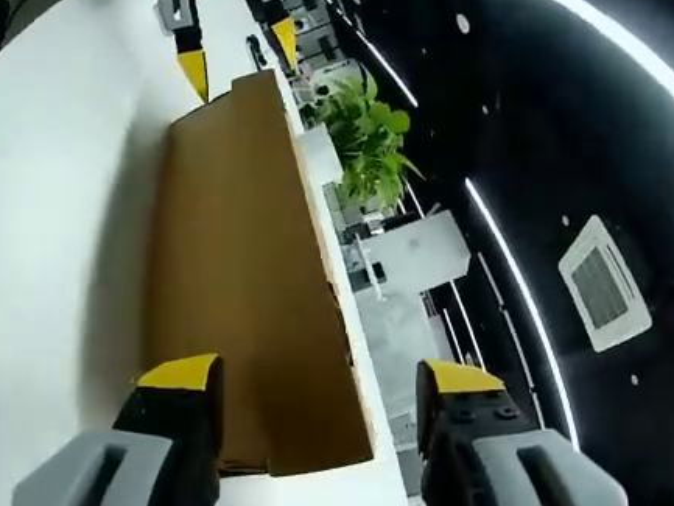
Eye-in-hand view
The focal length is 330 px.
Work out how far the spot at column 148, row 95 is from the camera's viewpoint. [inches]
~9.2in
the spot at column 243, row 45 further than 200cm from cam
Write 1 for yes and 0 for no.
0
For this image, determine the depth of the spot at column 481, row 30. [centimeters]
~243.2cm
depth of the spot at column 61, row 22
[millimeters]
~120mm
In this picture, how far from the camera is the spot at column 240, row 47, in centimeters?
~70.7cm
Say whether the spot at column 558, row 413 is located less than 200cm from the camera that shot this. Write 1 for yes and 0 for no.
0
